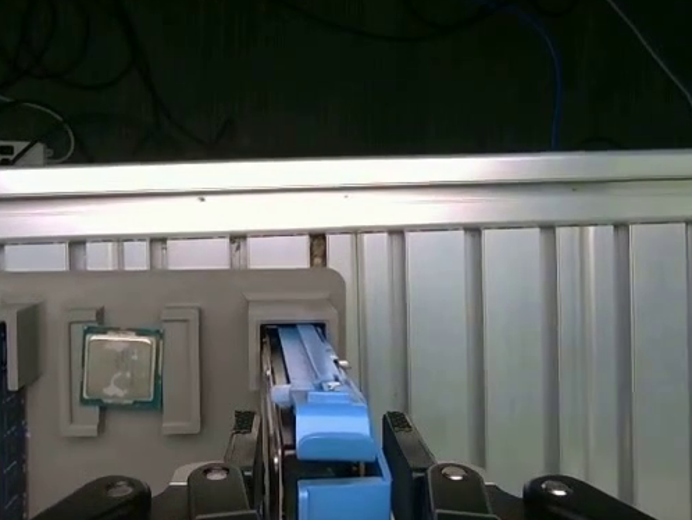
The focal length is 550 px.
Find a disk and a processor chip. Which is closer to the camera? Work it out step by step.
Disk: pixel (317, 396), depth: about 13.9 cm
Processor chip: pixel (118, 367), depth: about 25.3 cm
Compare the depths: 13.9 < 25.3
Closer: disk
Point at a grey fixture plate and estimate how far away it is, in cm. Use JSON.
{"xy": [34, 299], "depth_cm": 26.2}
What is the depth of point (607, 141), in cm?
114.7
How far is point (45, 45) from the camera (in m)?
1.09
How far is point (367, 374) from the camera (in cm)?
27.9
